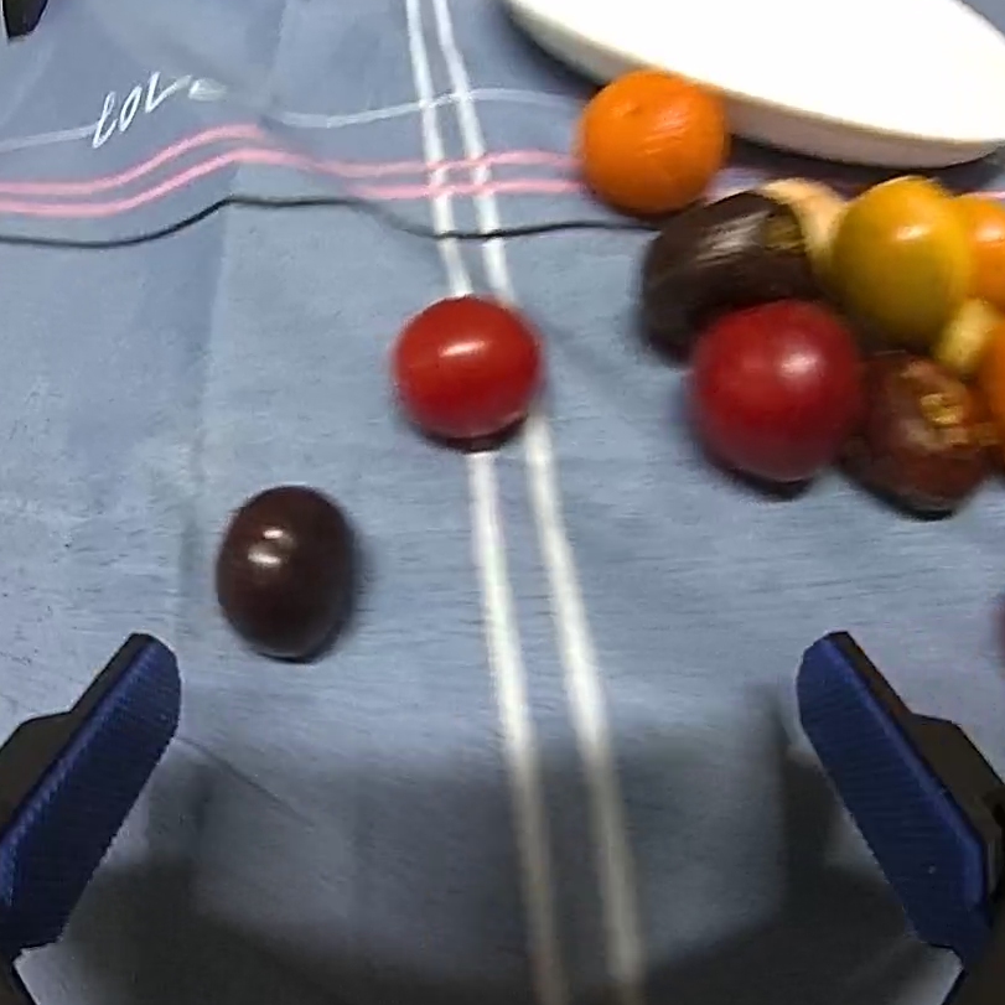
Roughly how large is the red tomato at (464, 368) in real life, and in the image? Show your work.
Physical size ~ 3.2 cm
Edge pixels: (392, 368), (540, 368)
Size in the image = 540 - 392 = 148 px
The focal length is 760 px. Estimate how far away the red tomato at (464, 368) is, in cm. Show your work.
Depth = focal length * physical size / size in the image = 760 * 3.2 / 148 = 16.4 cm
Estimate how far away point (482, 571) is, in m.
0.151
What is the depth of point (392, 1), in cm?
32.0
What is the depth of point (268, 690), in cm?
13.4
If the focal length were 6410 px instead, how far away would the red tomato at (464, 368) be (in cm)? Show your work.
Depth = focal length * physical size / size in the image = 6410 * 3.2 / 148 = 138.6 cm
